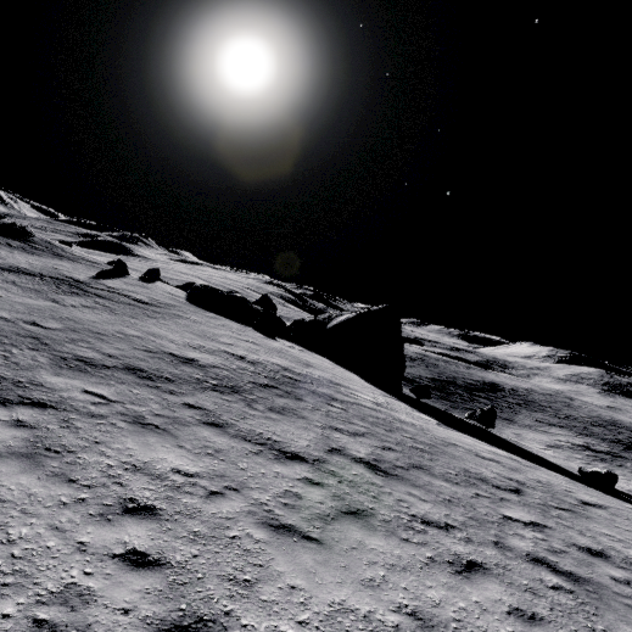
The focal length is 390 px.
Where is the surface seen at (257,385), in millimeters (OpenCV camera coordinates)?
(-2219, 2634, 14499)

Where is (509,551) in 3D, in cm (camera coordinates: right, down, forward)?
(386, 473, 797)

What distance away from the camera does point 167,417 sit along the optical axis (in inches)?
370

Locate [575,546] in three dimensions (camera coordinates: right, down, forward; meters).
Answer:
(5.85, 5.23, 9.07)

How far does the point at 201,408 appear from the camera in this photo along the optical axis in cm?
1057

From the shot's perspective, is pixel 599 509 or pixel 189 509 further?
pixel 599 509

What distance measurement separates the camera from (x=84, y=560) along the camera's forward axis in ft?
15.0

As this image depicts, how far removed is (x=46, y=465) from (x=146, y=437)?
82.3 inches

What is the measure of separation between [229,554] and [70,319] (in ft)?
46.4

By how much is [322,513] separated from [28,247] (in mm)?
37885

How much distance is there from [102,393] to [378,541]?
727 centimetres

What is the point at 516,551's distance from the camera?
8059 mm

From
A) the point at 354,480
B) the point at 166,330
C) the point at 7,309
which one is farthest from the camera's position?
the point at 166,330

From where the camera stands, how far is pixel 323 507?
749 centimetres

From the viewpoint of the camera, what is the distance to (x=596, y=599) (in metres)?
7.18

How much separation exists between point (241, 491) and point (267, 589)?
89.5 inches

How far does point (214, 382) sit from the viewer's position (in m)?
13.2

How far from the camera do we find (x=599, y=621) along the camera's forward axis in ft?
21.6

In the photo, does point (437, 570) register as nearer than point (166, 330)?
Yes

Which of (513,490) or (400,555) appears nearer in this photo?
(400,555)

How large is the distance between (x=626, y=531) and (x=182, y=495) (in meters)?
11.9

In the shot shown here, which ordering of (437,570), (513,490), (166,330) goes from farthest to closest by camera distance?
(166,330)
(513,490)
(437,570)

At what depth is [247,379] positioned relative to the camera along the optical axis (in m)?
14.9
